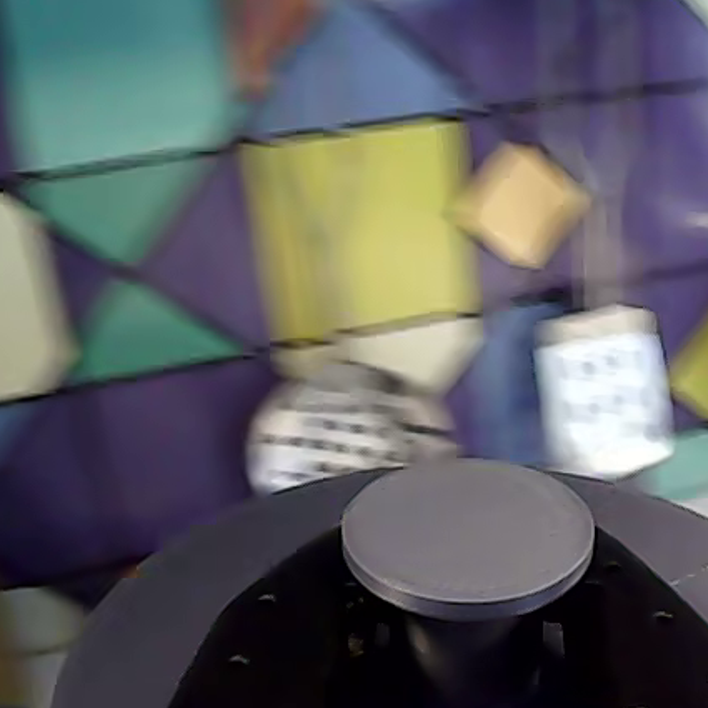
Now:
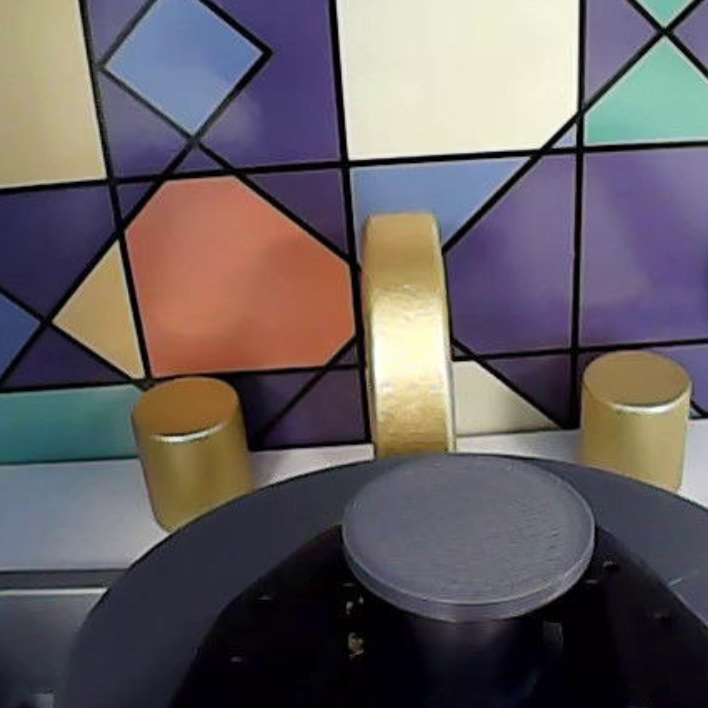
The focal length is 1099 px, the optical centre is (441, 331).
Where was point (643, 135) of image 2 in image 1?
[126, 356]
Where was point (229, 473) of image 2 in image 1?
out of view
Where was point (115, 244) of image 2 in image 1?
out of view
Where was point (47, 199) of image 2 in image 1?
out of view
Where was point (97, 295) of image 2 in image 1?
out of view
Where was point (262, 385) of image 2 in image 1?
out of view
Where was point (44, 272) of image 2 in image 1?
out of view
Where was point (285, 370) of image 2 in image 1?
out of view
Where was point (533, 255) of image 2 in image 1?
[45, 477]
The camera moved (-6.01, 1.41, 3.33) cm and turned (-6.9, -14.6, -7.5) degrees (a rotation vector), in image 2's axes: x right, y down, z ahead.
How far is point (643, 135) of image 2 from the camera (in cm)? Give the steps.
In image 1: (126, 356)
Lens distortion: small
Corrected for the turn = (126, 356) rotated by (6.9, 14.6, 7.5) degrees = (421, 202)
Disparity in x = 421 − 643 = -222 px
Pixels from centre = 421 − 441 = -20 px
Depth = (focal length × move right − pixels from centre × move ahead) / disparity = (1099 × (-6.01) − (-20) × 3.33) / (-222) = (-6604.99 − (-66.6)) / (-222) = -6538.39 / (-222) = 29.5 cm
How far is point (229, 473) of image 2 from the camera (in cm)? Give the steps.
In image 1: out of view, so can't triangulate
Depth ≈ 28.6 cm
